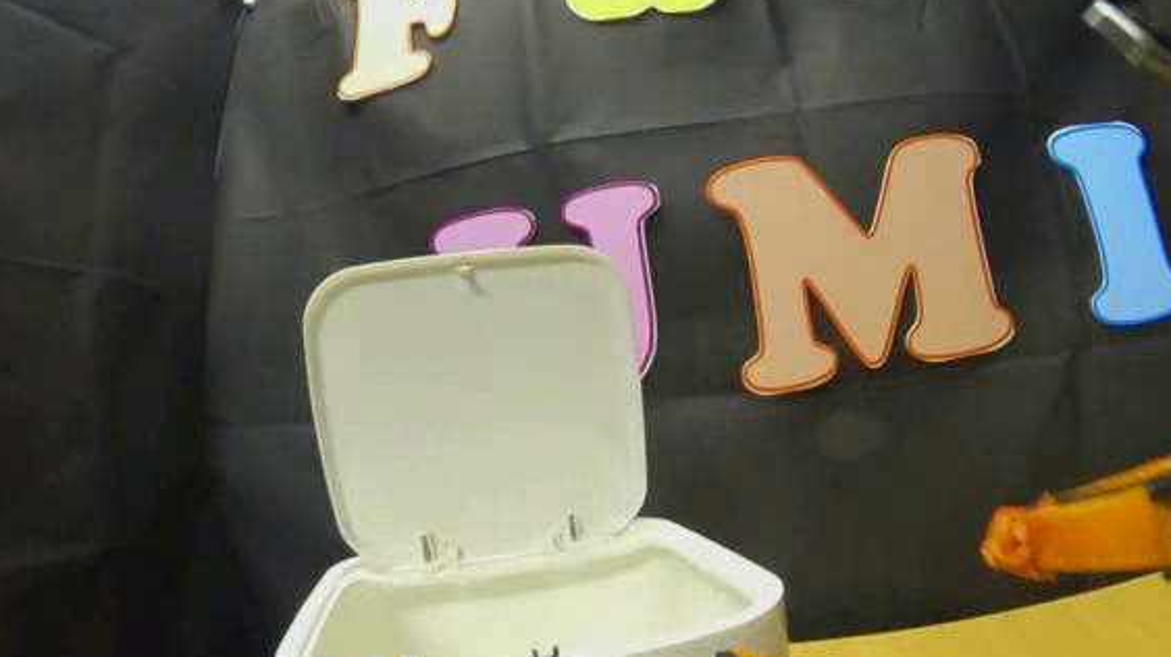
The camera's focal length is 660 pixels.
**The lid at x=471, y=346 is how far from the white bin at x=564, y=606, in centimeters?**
approx. 17.4 cm

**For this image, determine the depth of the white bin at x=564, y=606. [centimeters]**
approx. 34.5 cm

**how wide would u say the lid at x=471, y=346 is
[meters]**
approx. 0.178 m

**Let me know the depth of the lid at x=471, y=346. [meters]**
approx. 0.342 m

